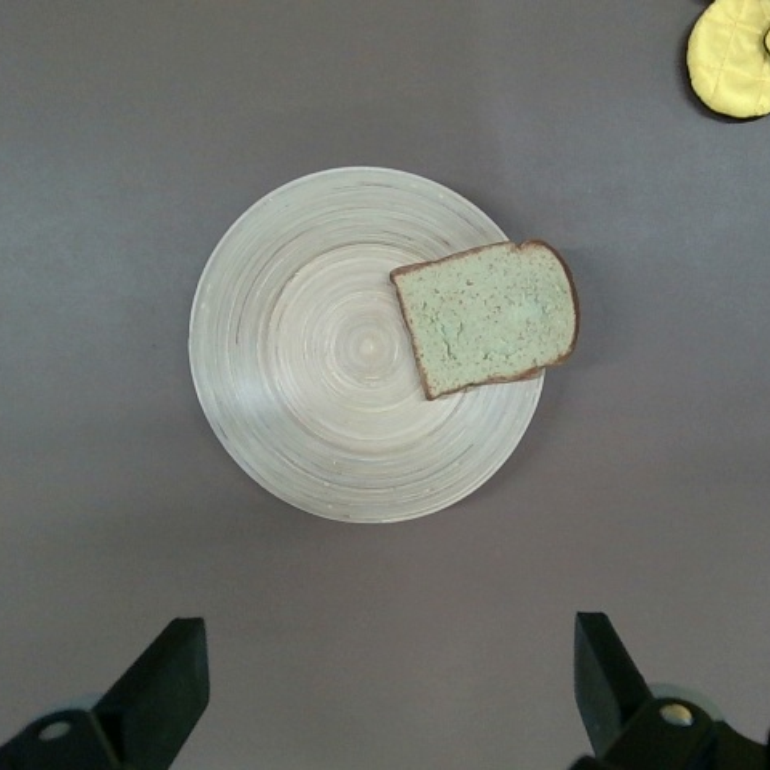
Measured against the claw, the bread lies right.
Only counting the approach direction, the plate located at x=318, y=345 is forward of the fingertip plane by 16 in.
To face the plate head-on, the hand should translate 4 in left and 3 in up.
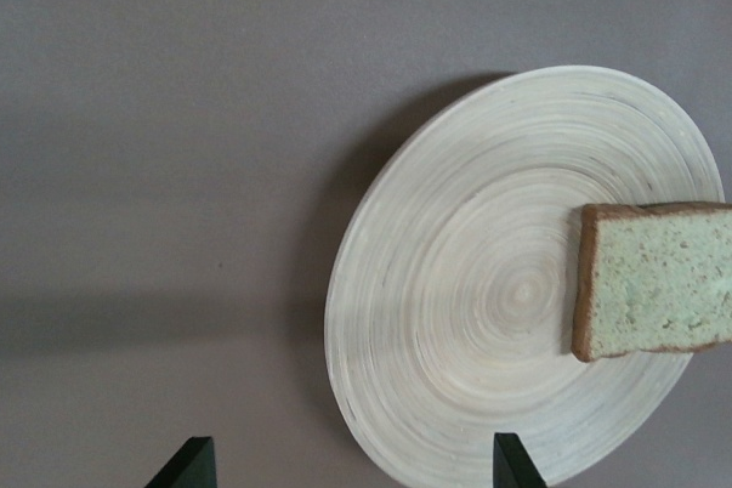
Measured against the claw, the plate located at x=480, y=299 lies right.
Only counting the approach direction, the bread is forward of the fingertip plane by 6 in.
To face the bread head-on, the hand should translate 8 in right and 1 in up.
